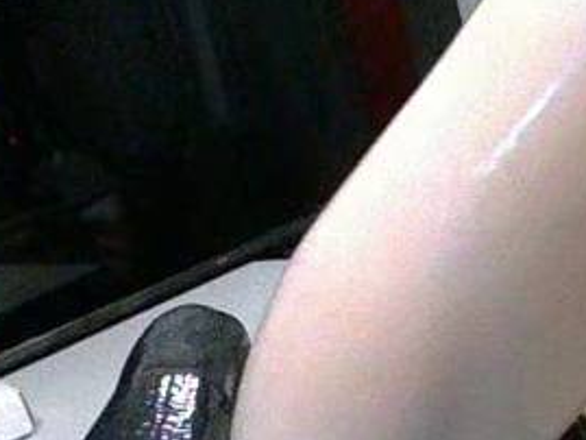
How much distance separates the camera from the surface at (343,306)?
2.4 in.
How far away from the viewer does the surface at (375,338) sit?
2.4 in.
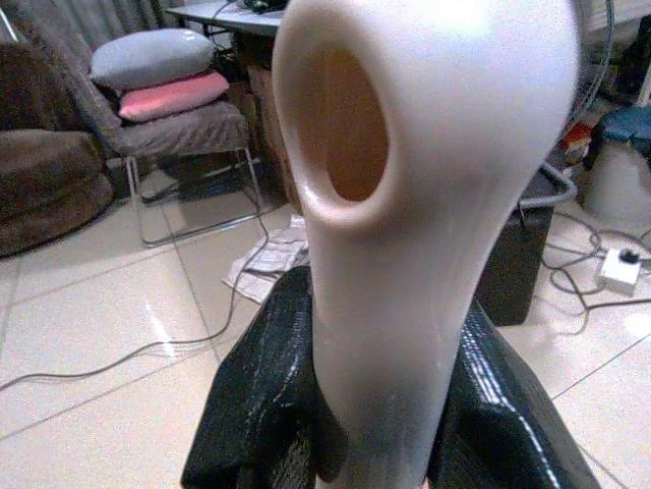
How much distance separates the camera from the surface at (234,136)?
51.2 in.
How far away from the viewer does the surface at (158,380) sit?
37.1 in.
